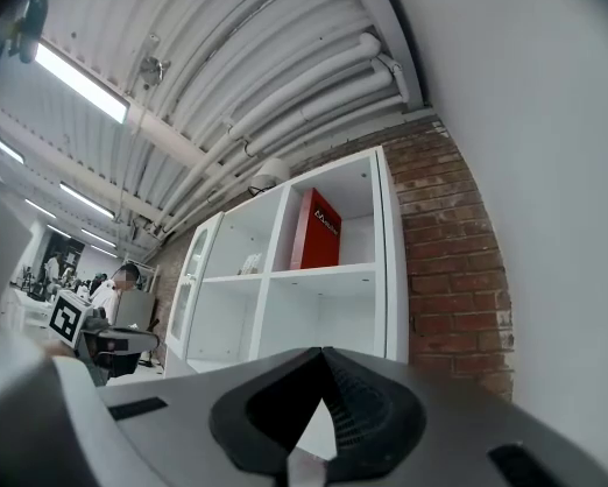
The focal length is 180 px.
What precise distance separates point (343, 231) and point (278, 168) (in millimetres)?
487

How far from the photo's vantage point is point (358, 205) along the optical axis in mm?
582

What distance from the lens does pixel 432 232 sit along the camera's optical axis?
1.677 ft

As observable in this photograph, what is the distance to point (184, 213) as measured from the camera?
2031mm

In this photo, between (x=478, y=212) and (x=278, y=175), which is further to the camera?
(x=278, y=175)

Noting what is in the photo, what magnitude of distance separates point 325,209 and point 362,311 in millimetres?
326

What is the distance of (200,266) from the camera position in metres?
0.68

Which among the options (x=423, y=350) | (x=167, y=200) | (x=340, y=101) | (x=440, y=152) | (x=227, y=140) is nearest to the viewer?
(x=423, y=350)

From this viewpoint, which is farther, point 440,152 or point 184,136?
point 184,136

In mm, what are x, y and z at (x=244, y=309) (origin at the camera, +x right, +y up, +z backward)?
(-286, -302, -775)

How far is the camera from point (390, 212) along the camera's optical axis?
1.017 feet

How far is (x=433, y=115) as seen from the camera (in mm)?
721

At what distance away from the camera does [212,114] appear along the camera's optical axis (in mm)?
1283

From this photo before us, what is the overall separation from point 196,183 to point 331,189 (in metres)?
2.24

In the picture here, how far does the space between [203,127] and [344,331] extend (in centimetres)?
192.9

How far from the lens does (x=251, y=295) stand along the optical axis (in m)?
0.76

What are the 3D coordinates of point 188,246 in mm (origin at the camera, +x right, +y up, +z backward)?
(-1488, -9, -2087)

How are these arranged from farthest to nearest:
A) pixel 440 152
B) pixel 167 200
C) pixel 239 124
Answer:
pixel 167 200 > pixel 239 124 > pixel 440 152

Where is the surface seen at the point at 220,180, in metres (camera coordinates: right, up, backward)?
(-0.722, 0.557, -1.457)

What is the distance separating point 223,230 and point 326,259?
0.53 metres

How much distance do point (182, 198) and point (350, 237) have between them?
2.78 meters

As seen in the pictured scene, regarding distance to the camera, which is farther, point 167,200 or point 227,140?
point 167,200

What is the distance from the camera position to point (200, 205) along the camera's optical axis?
1851mm
